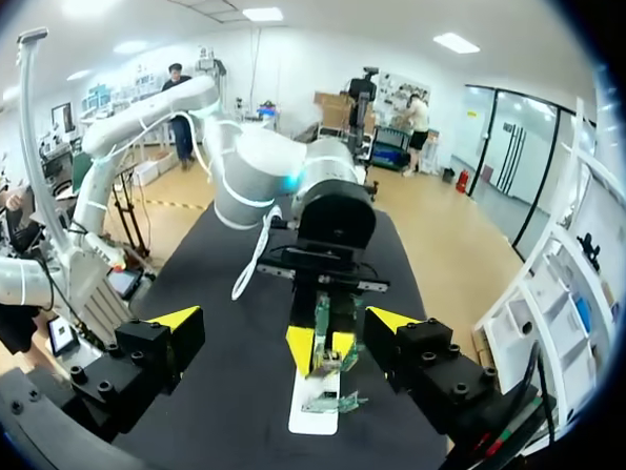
Can you tell how far the spot at (410, 274) is from the camera, in feet?
1.9
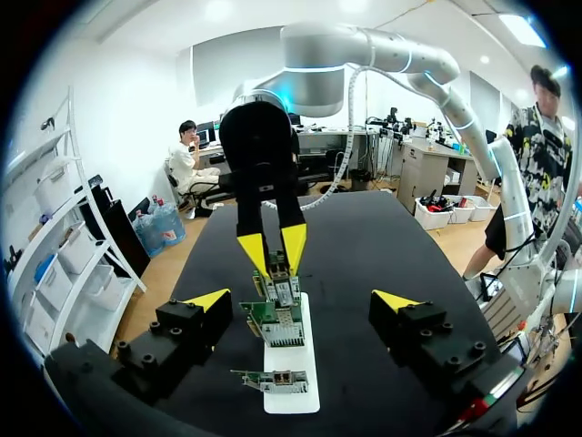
Can you tell how far the spot at (369, 204) is from the camera, in feet?
2.1
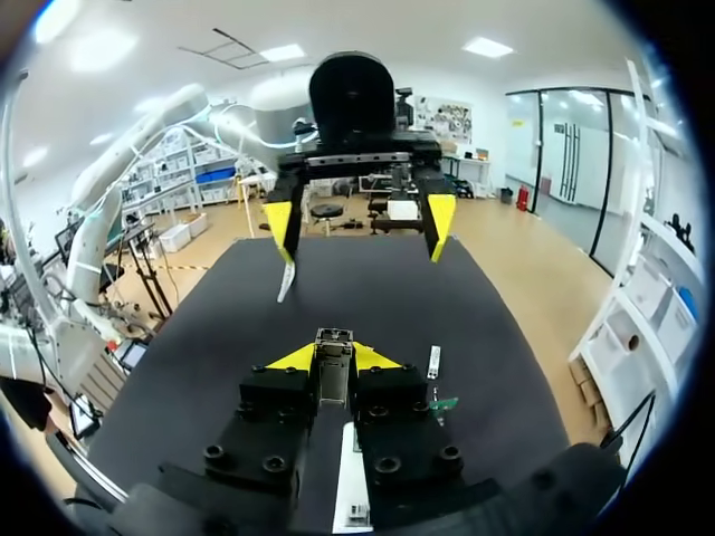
Can you tell how far the spot at (258, 220) is from the camera, in feet?
9.7
